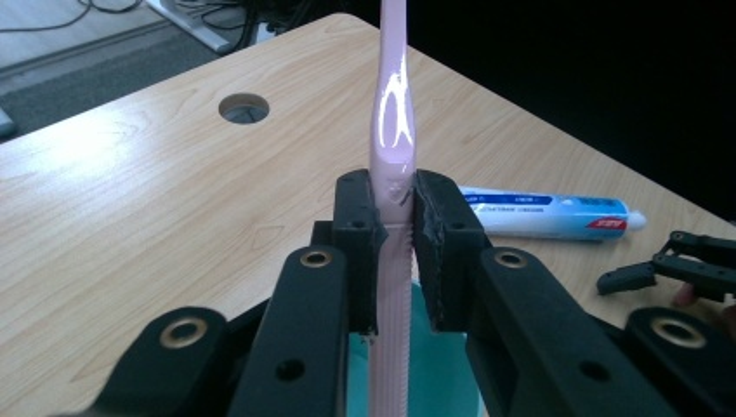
Input: Is it the spot at (x=641, y=259) or the spot at (x=431, y=110) that's closer to the camera?
1: the spot at (x=641, y=259)
2: the spot at (x=431, y=110)
Output: 1
Input: Is it the spot at (x=559, y=153) or the spot at (x=342, y=207) that's closer to the camera?
1: the spot at (x=559, y=153)
2: the spot at (x=342, y=207)
Output: 2
Input: Is it the spot at (x=615, y=195) or the spot at (x=485, y=311) that's closer to the camera?
1: the spot at (x=615, y=195)
2: the spot at (x=485, y=311)
Output: 2
Input: depth of the spot at (x=78, y=108)
1: 65.9 centimetres
2: 191.7 centimetres
3: 38.6 centimetres
4: 112.4 centimetres
Output: 4
Input: What's the length of the vector from the spot at (x=431, y=110) to the spot at (x=342, y=207)?
1: 36.0 centimetres
2: 18.5 centimetres
Output: 1
Input: How distant is the spot at (x=615, y=195) from the spot at (x=559, y=153)?
1: 7.0 centimetres
2: 4.7 centimetres
Output: 1
